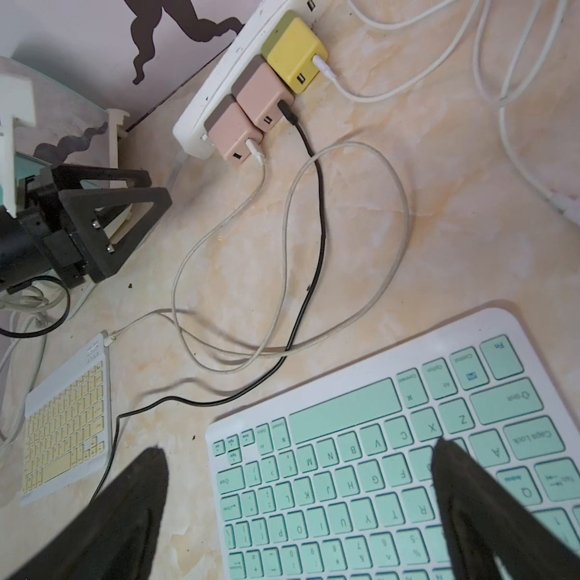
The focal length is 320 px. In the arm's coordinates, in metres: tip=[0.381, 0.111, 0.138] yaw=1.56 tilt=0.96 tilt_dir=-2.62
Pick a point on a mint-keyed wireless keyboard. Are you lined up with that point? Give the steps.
Mint-keyed wireless keyboard: at (346, 482)
Where the gripper would land, going straight down: (421, 430)
Gap right in the image: about -0.050 m
Gap up in the image: about -0.032 m
Image right, in the arm's axes = (cos(yaw), sin(yaw)) = (cos(1.56), sin(1.56)) = (0.011, 1.000)
Image up, in the arm's axes = (-sin(yaw), cos(yaw)) = (-1.000, 0.011)
Move = gap right * image right + gap up * image up = -0.050 * (0.011, 1.000) + (-0.032) * (-1.000, 0.011) = (0.031, -0.050) m
New position = tip + move = (0.381, 0.111) + (0.031, -0.050) = (0.412, 0.061) m
Length of the move = sqrt(0.031^2 + (-0.050)^2) = 0.059 m
Lined up (within 0.02 m)? 0.059 >= 0.02, so no
